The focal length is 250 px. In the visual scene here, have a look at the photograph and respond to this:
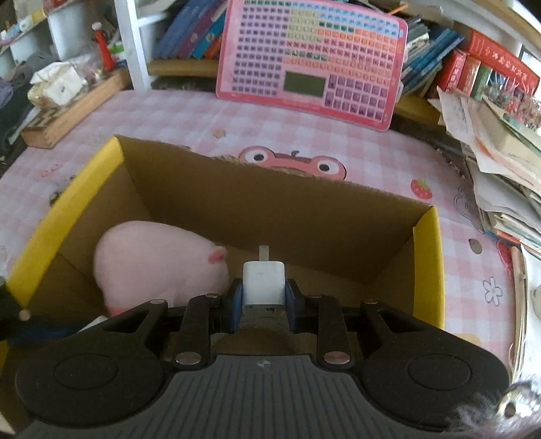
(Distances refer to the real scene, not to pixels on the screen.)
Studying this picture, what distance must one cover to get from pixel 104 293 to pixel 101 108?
1.652 ft

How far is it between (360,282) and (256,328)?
0.105 metres

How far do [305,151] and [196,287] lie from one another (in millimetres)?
251

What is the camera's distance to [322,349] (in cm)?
6.0

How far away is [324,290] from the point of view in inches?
8.89

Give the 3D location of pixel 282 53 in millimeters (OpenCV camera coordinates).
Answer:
(37, -297, 364)

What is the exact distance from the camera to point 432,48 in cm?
30.7

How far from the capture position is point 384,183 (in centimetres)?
31.6

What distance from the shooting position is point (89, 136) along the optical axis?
38.5cm

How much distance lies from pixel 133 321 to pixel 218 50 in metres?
0.566

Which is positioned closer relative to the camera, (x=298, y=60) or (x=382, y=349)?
(x=382, y=349)

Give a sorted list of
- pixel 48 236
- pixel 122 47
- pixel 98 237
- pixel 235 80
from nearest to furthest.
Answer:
pixel 48 236 < pixel 98 237 < pixel 235 80 < pixel 122 47

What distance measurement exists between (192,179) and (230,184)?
0.104ft

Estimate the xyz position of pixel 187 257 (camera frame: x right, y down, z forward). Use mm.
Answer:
(-54, 23, 179)

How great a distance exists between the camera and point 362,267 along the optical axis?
0.669 ft

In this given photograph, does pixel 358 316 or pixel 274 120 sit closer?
pixel 358 316

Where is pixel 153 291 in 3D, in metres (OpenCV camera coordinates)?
(-0.073, 0.045, 0.157)

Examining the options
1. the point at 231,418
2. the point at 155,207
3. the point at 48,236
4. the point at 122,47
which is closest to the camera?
the point at 231,418

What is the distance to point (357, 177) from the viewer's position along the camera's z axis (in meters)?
0.319

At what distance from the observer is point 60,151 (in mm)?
365

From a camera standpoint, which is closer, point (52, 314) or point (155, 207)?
point (52, 314)

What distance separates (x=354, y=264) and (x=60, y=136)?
57.2 centimetres

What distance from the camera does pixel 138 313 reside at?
0.263ft
